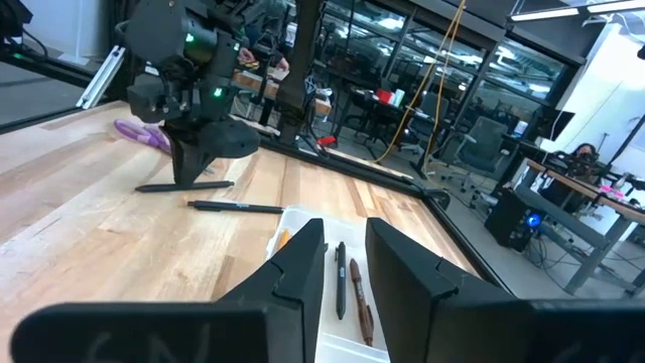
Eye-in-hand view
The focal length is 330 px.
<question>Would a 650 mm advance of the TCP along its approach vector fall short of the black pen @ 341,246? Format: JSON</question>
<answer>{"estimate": false}</answer>
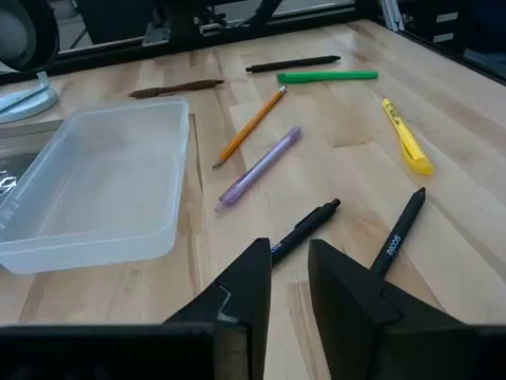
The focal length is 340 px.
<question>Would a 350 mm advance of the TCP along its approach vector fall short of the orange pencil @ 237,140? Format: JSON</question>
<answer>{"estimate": false}</answer>
